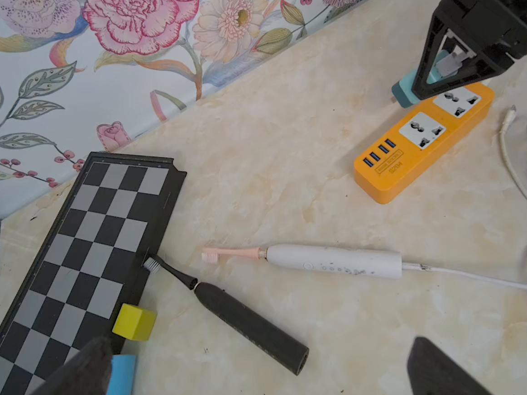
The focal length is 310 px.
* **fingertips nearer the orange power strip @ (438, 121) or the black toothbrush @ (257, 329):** the black toothbrush
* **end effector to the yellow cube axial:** 16.7 centimetres
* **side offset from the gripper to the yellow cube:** left by 13.7 centimetres
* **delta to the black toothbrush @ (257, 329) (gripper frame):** left by 0.3 centimetres, down by 16.4 centimetres, forward by 14.2 centimetres
